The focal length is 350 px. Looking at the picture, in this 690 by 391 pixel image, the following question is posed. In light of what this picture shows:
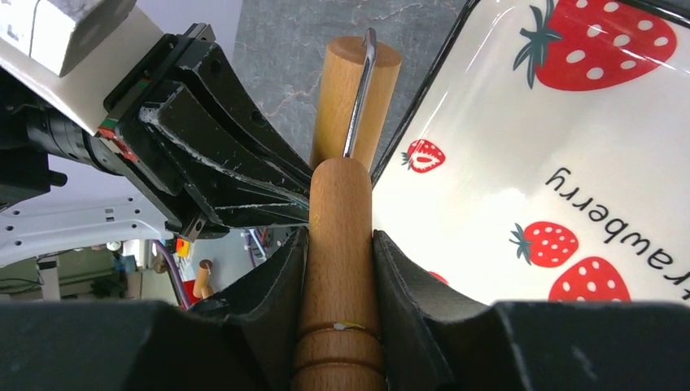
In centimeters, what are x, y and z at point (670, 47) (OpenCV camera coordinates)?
(17.3, -7.9, 18.5)

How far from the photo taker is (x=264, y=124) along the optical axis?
189 millimetres

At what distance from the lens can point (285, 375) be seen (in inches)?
3.63

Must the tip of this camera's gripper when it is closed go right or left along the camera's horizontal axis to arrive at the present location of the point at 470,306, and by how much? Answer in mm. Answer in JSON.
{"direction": "right", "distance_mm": 27}

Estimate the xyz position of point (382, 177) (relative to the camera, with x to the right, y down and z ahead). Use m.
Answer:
(0.040, -0.020, 0.357)

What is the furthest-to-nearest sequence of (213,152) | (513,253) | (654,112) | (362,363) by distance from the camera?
(513,253), (654,112), (213,152), (362,363)

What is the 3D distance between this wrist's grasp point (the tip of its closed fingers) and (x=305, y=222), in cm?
7.1

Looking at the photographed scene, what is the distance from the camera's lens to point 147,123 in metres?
0.141

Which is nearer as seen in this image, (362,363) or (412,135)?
(362,363)

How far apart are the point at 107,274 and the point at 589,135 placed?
5.153 m

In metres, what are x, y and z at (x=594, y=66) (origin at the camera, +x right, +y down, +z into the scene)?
(0.153, -0.079, 0.211)

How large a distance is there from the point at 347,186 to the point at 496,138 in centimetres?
16.7

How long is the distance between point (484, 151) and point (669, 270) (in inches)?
5.13

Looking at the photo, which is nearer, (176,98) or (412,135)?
(176,98)

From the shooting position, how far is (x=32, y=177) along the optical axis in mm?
216

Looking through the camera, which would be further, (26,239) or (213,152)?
(26,239)

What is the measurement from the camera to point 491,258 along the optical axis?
0.897ft

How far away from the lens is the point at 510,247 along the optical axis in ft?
0.857

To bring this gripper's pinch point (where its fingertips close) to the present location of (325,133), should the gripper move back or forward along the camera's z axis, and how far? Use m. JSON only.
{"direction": "forward", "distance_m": 0.049}

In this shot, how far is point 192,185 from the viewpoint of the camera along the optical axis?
18.0 cm

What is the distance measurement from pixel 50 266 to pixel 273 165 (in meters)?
0.820

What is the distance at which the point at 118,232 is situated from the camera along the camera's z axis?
433 millimetres

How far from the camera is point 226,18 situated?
623mm

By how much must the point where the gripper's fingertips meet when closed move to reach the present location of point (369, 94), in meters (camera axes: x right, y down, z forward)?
(0.014, -0.069, 0.030)

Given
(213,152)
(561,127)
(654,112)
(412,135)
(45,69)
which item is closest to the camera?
(45,69)

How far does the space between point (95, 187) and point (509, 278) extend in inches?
18.84
